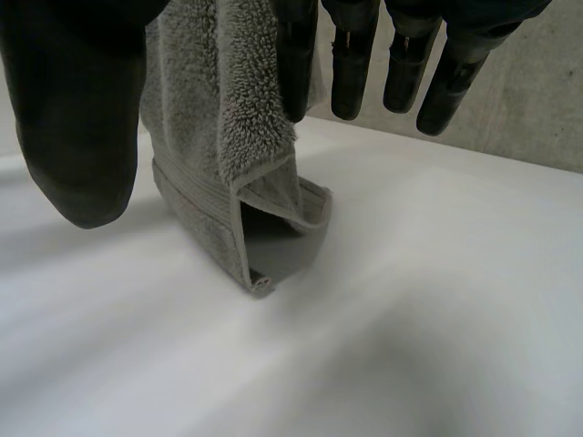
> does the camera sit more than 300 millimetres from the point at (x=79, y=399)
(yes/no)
No
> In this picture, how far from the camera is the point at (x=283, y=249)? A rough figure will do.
346 millimetres
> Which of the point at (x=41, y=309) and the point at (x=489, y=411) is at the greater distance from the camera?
The point at (x=41, y=309)
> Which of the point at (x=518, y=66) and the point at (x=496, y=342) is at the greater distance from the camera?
The point at (x=518, y=66)
